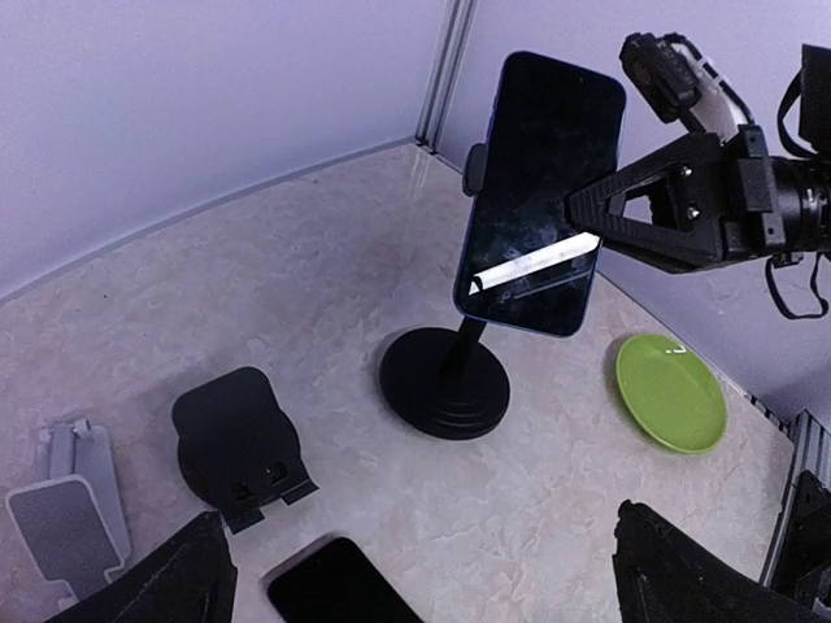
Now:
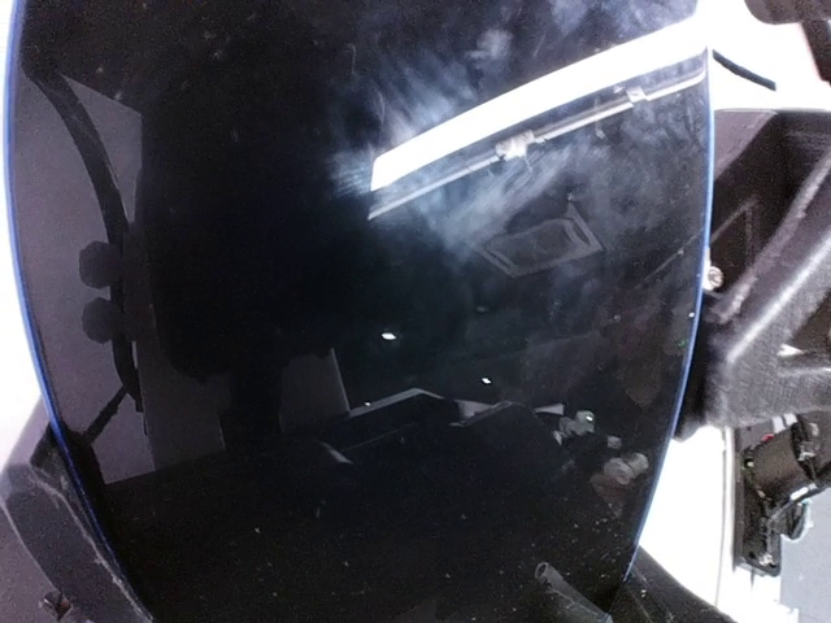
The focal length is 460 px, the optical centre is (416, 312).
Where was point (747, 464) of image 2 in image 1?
[797, 528]
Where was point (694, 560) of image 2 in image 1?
hidden
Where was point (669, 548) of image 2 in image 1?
hidden
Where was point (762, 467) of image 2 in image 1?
[809, 533]
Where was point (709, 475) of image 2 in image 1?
[762, 529]
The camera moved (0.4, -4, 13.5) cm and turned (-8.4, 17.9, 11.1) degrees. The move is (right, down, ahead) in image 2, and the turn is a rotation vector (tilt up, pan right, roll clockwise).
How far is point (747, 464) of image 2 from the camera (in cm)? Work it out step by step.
In image 1: (797, 528)
Lens distortion: too large to triangulate
Depth ≈ 33.7 cm
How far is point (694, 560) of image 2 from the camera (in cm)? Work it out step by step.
In image 1: hidden, so can't triangulate
Depth ≈ 27.4 cm
